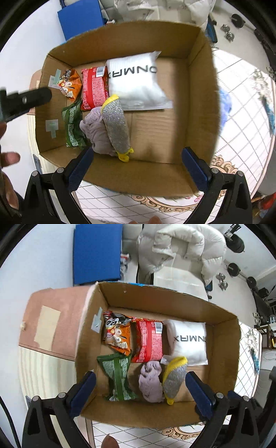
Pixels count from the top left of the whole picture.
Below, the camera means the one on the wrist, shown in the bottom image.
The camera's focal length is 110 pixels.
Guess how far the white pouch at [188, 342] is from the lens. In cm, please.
20.8 cm

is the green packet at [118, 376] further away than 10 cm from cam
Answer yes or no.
yes

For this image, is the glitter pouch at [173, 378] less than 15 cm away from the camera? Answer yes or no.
no

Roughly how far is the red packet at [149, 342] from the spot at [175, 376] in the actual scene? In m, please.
0.088 m

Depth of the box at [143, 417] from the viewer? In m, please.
0.167 m

